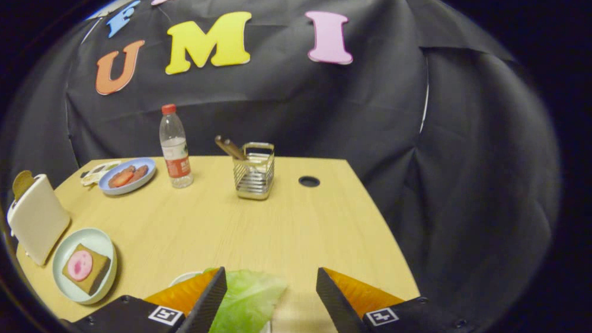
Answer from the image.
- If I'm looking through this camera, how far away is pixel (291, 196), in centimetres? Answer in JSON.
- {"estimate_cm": 43.4}
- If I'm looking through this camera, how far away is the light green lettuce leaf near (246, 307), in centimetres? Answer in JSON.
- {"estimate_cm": 16.0}
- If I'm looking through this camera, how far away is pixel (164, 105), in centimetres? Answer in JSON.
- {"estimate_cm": 61.4}
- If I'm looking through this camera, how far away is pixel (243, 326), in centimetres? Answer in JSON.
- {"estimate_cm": 13.2}
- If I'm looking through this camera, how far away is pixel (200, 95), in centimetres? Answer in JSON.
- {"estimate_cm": 62.7}
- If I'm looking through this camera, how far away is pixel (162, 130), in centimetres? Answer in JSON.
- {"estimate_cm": 35.2}
